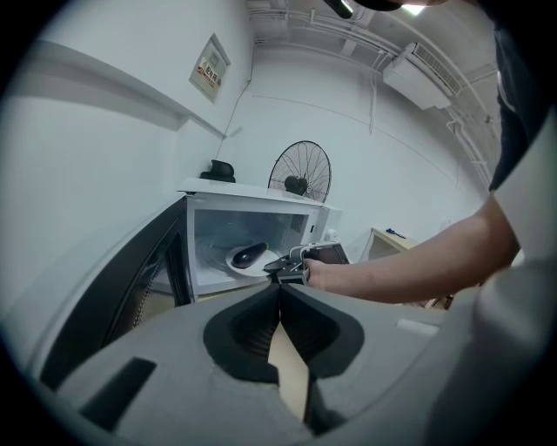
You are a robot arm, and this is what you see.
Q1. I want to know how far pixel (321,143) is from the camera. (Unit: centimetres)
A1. 147.1 cm

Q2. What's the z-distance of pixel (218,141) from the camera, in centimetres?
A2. 133.3 cm

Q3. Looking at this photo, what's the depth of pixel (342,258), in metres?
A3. 0.242 m

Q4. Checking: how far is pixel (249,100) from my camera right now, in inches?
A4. 52.4 in

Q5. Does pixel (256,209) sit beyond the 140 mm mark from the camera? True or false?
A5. True

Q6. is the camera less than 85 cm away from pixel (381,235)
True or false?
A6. False

